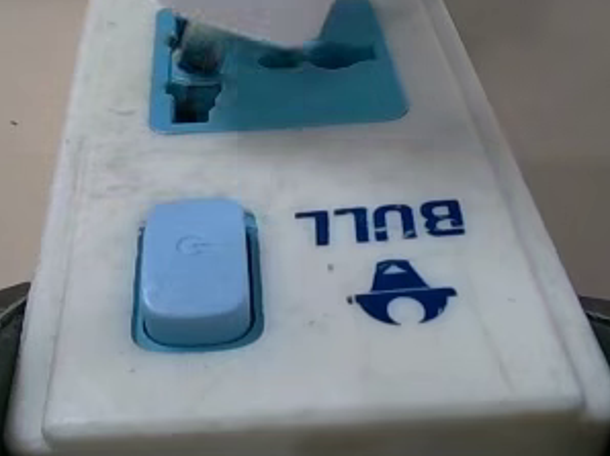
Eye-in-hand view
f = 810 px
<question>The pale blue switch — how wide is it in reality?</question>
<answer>1.1 centimeters.</answer>
